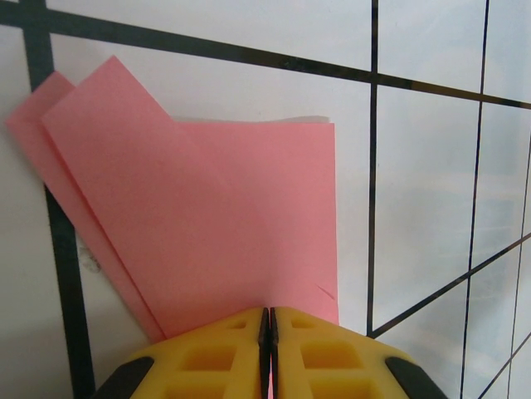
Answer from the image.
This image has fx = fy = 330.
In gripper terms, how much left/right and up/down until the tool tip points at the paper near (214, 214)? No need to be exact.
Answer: Move 14 millimetres to the left and 34 millimetres up to align with the paper near (214, 214).
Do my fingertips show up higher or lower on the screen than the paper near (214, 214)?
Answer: In the picture, the fingertips appear lower than the paper near (214, 214).
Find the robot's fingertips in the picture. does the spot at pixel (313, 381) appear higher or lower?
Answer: In the picture, the spot at pixel (313, 381) appears lower than the robot's fingertips.
